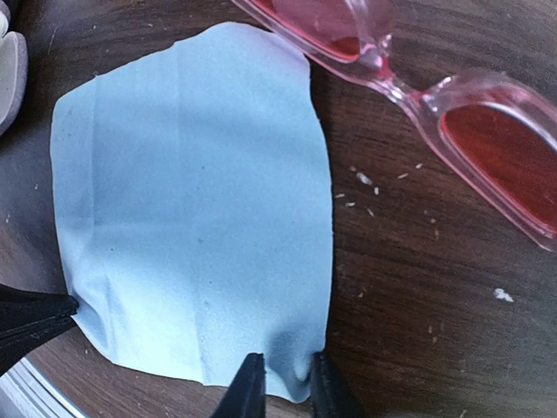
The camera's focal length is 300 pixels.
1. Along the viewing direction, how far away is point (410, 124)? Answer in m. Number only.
0.079
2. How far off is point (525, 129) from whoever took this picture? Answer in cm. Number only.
6.9
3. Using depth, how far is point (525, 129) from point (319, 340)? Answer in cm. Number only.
9.7
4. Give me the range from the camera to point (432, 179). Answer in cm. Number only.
8.0
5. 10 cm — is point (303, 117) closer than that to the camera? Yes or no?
yes
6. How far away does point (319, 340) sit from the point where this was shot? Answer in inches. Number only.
3.6
